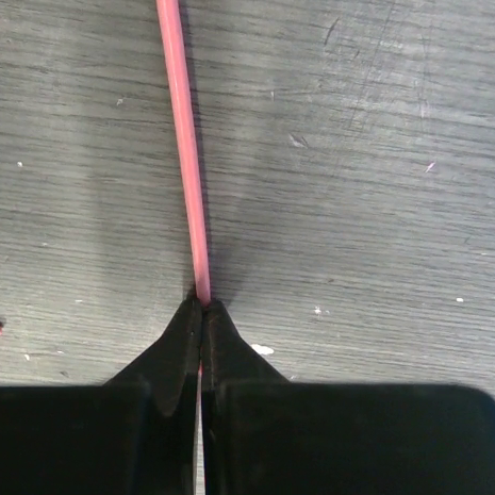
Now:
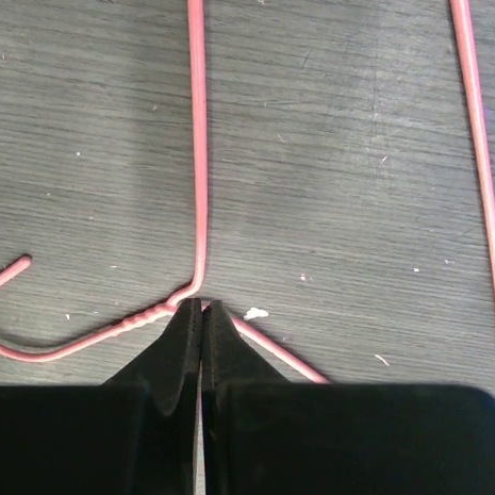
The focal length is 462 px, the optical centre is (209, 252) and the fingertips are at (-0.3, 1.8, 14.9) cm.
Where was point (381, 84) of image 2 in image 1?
[435, 65]
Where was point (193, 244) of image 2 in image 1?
[180, 273]
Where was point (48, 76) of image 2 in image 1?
out of view
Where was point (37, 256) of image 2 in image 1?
out of view
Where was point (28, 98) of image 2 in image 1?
out of view
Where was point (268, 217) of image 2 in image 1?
[275, 241]
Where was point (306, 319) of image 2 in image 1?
[319, 356]
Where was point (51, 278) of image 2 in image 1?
[2, 314]
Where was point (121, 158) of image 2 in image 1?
[78, 168]
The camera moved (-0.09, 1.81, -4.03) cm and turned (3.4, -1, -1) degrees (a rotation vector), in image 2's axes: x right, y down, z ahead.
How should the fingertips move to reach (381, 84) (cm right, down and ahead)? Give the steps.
Match in image 1: (435, 65)
Lens distortion: small
With the camera's turn undone = (435, 65) rotated by (-3.4, 1, 1) degrees = (443, 99)
Disparity in x = 443 - 381 = 62 px
Pixels from centre = 443 - 209 = 234 px
Depth = (focal length * move right - pixels from centre * move ahead) / disparity = (462 * (-0.09) - 234 * (-4.03)) / 62 = (-41.58 - (-943.02)) / 62 = 901.44 / 62 = 14.5 cm
Right of the camera = (x - centre x) * depth / focal length = (381 - 209) * 14.5 / 462 = 5.4 cm
Down from the camera = (y - centre y) * depth / focal length = (84 - 252) * 14.5 / 462 = -5.3 cm
Offset = (right, down, depth) - fingertips = (5.4, -5.3, 14.5) - (-0.3, 1.8, 14.9) = (5.7, -7.1, -0.4) cm
Is that point where the fingertips would close? no
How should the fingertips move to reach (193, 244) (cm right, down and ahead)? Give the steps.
Match in image 1: (180, 273)
Lens distortion: small
With the camera's turn undone = (180, 273) rotated by (-3.4, 1, 1) degrees = (187, 300)
Disparity in y = 300 - 244 = 56 px
Pixels from centre = 300 - 252 = 48 px
Depth = (focal length * move down - pixels from centre * move ahead) / disparity = (462 * 1.81 - 48 * (-4.03)) / 56 = (836.22 - (-193.44)) / 56 = 1029.66 / 56 = 18.4 cm
Right of the camera = (x - centre x) * depth / focal length = (193 - 209) * 18.4 / 462 = -0.6 cm
Down from the camera = (y - centre y) * depth / focal length = (244 - 252) * 18.4 / 462 = -0.3 cm
Offset = (right, down, depth) - fingertips = (-0.6, -0.3, 18.4) - (-0.3, 1.8, 14.9) = (-0.3, -2.1, 3.5) cm
Is that point where the fingertips would close? no
